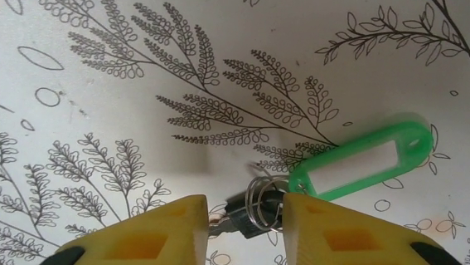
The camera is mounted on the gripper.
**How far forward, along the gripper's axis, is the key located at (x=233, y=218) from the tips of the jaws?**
Approx. 1.2cm.

